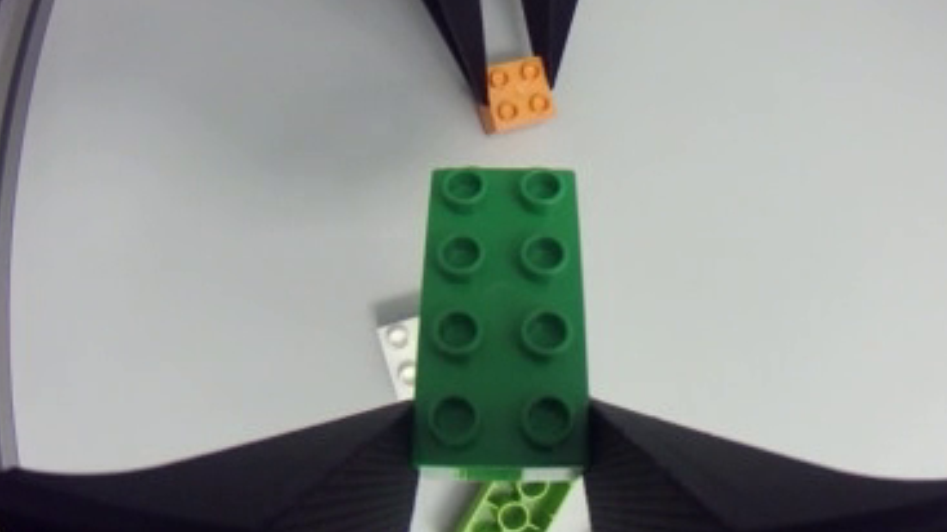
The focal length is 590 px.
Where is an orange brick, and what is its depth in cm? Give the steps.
Location: (517, 107)
Edge pixels: (505, 62), (521, 124)
Apparent size = √((521 - 505)² + (124 - 62)²) = 64 px
Real size ≈ 3.1 cm
Distance from the camera = focal length · real size / apparent size = 590 · 3.1 / 64 = 28.6 cm
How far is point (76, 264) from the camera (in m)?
0.236
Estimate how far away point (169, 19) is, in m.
0.275
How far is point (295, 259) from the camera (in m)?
0.257
